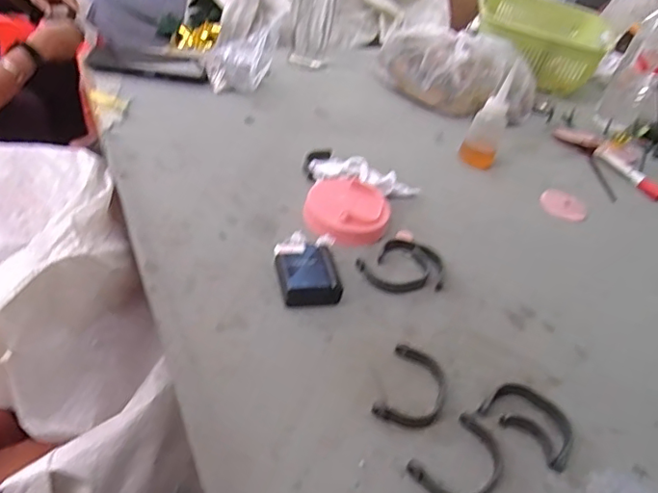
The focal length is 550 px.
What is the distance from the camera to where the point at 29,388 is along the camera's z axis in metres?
0.44

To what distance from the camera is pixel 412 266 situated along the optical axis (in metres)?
0.57

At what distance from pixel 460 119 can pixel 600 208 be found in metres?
0.25

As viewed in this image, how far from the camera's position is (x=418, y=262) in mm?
579

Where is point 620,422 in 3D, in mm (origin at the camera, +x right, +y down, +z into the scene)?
(254, 153, 478)

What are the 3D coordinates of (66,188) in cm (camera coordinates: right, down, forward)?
(-28.8, -6.4, 60.5)

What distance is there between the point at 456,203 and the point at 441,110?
9.23 inches

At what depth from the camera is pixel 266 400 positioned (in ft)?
1.43

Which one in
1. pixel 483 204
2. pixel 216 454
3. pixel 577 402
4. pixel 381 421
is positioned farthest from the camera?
pixel 483 204

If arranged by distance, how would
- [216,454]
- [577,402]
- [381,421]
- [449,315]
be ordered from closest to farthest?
[216,454]
[381,421]
[577,402]
[449,315]

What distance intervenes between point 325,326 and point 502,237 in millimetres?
271

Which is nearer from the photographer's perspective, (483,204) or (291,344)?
(291,344)

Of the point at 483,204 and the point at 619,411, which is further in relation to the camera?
the point at 483,204

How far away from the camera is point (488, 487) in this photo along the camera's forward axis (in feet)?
1.35

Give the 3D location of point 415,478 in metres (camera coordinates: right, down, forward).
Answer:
(0.064, 0.172, 0.409)

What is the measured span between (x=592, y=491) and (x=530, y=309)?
18.6cm

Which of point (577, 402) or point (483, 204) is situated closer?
point (577, 402)

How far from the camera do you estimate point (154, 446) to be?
1.550 ft

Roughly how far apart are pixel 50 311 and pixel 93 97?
378 millimetres

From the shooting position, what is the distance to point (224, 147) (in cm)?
68.8

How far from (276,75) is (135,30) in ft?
2.48

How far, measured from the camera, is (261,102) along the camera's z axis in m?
0.79

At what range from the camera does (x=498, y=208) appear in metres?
0.70
